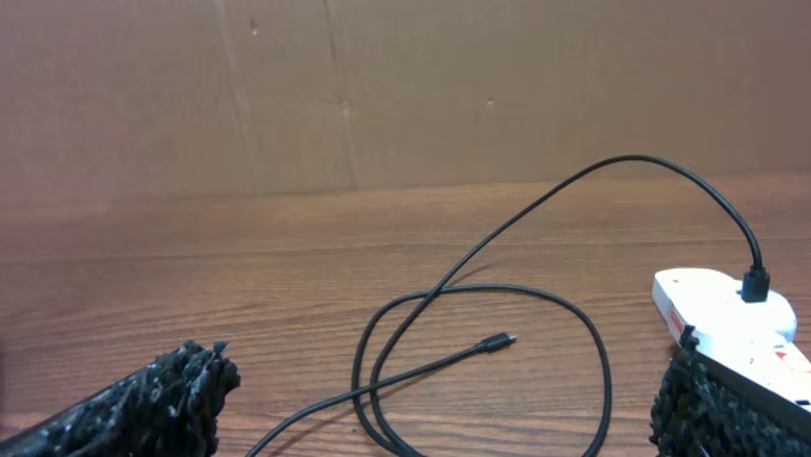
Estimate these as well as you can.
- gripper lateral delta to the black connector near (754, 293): 192 millimeters to the right
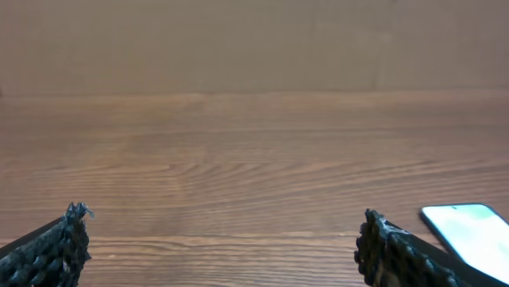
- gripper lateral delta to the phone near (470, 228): 247 millimeters to the right
